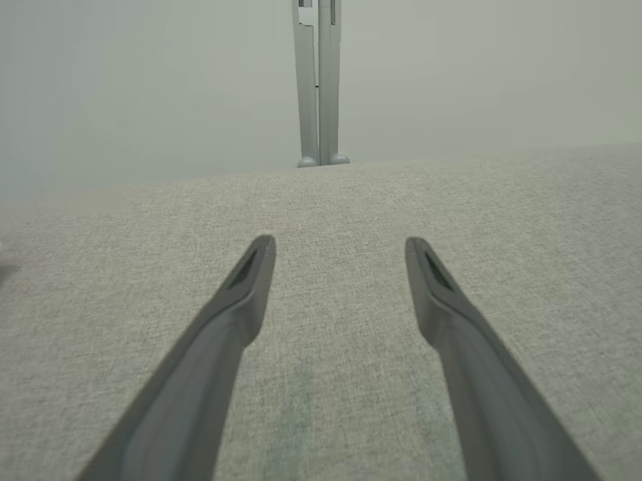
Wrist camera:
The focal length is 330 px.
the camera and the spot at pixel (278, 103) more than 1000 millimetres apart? no
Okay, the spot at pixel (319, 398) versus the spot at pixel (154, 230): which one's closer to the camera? spot at pixel (319, 398)
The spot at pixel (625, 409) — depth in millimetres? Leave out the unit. 122
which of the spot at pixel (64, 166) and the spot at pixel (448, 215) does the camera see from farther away spot at pixel (64, 166)
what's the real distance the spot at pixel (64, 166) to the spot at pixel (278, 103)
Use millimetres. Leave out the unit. 385
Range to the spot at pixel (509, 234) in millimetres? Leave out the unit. 210
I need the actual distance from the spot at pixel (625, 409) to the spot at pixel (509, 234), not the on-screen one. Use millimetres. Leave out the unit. 114
